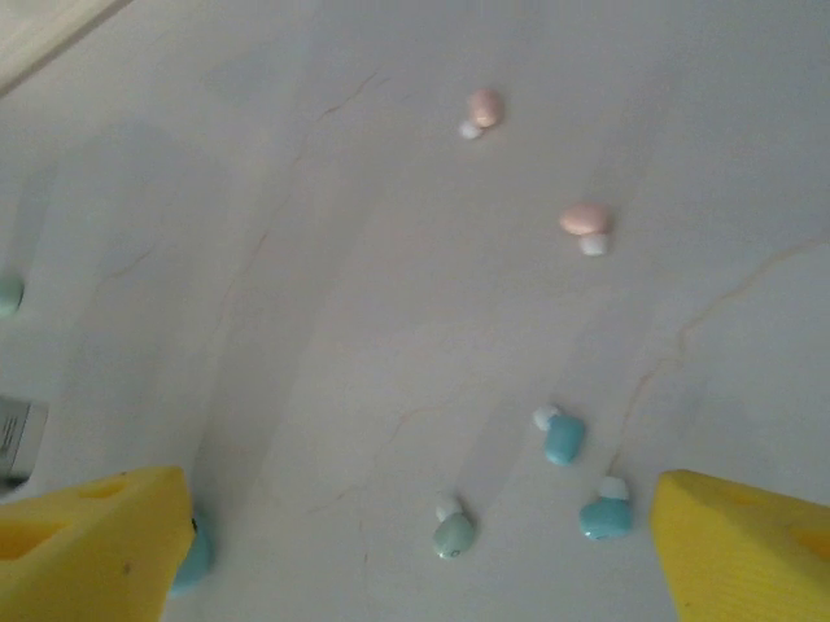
Operator: The pale blue plastic earbud located at x=566, y=430 width (cm)?
Robot: 1.7 centimeters
Operator: wondering how long the pale blue plastic earbud located at x=566, y=430 is
Use cm.
Robot: 2.5 centimeters
Operator: How far does the pale blue plastic earbud located at x=566, y=430 lie from the point of view of this shot (cm)?
Robot: 22.0 centimeters
